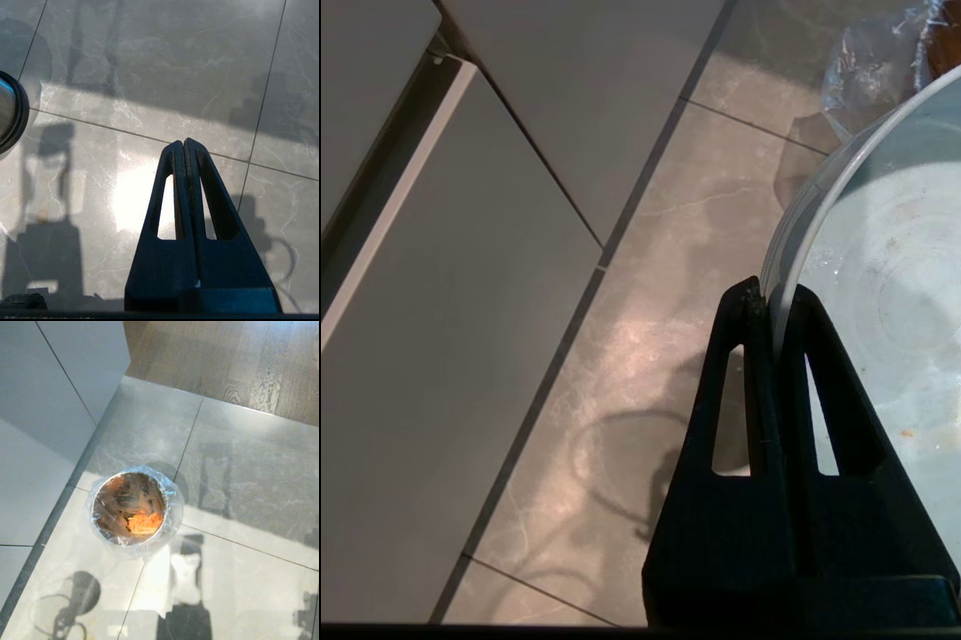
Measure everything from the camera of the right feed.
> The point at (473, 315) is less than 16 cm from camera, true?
No.
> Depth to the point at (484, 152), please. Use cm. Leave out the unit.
34.1
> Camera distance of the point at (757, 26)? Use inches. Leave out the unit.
28.9
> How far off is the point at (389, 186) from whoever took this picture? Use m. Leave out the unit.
0.288
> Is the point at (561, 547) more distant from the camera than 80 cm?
No.
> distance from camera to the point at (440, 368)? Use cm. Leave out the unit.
39.2
